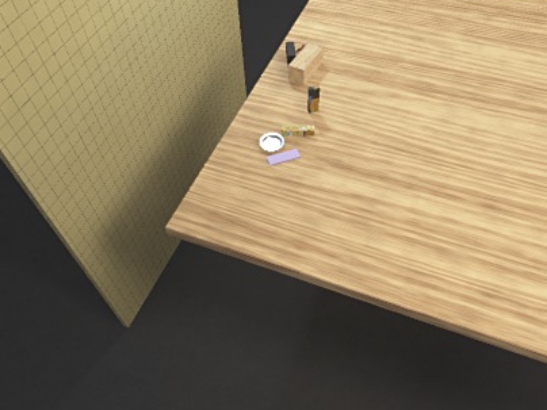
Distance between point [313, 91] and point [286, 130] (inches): 4 inches
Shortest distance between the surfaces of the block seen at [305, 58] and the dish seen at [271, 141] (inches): 7 inches
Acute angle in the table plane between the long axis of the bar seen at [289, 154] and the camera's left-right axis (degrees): 19°
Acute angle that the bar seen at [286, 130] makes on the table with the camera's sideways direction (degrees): 2°
